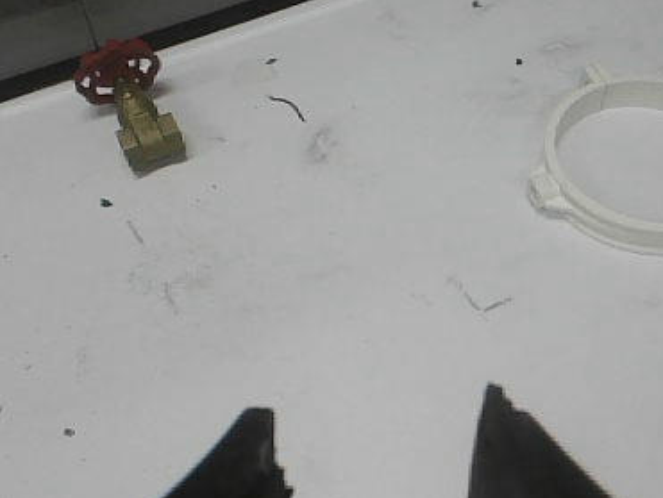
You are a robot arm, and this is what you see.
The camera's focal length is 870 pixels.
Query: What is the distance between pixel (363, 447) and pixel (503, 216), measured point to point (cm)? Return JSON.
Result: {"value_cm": 15.6}
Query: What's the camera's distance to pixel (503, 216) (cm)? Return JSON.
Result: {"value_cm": 48.2}
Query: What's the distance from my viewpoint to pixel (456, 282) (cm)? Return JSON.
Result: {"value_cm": 45.7}
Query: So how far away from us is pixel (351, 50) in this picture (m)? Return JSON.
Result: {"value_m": 0.577}
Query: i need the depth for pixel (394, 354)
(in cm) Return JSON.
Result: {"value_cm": 43.3}
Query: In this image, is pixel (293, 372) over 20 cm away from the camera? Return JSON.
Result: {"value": true}
